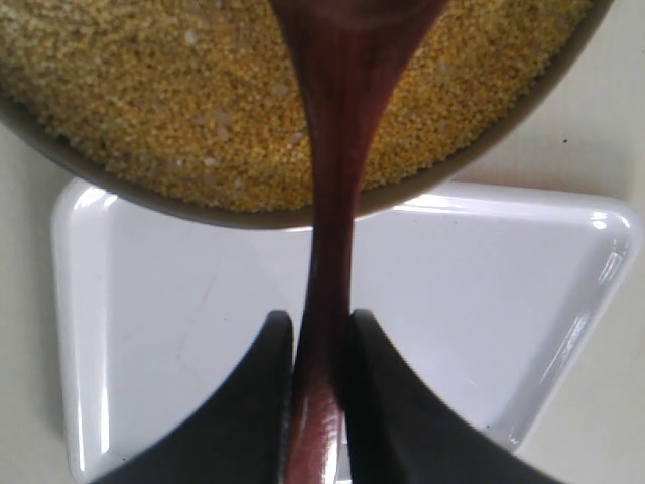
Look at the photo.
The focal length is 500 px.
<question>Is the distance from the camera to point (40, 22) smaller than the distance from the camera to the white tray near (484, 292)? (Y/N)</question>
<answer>Y</answer>
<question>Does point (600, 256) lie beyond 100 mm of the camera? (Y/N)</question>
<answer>Y</answer>
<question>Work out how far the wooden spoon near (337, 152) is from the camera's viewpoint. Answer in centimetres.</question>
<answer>Close to 9.7 cm.</answer>
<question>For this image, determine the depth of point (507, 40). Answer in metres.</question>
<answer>Around 0.124 m.</answer>
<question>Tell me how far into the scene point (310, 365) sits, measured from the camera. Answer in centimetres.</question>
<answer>10.3 cm or so.</answer>
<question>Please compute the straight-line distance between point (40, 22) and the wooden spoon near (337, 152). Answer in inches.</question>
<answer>I'd say 2.6 in.</answer>
